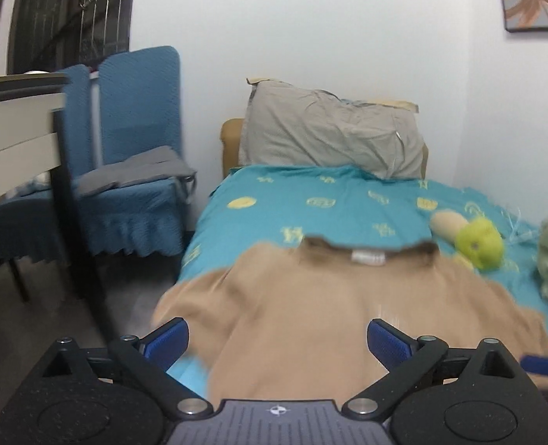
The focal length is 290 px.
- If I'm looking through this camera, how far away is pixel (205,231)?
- 20.3 inches.
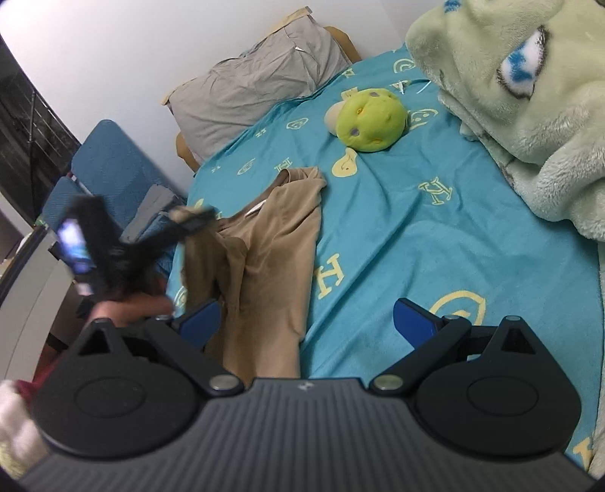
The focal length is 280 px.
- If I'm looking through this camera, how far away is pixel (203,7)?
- 32.0 inches.
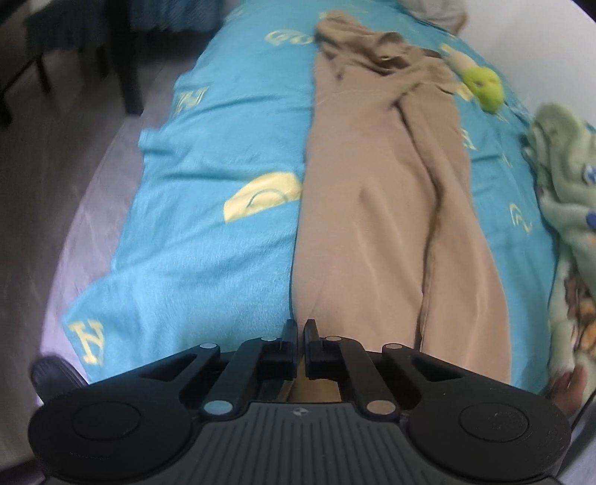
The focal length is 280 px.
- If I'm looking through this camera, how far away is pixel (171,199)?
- 7.7 inches.
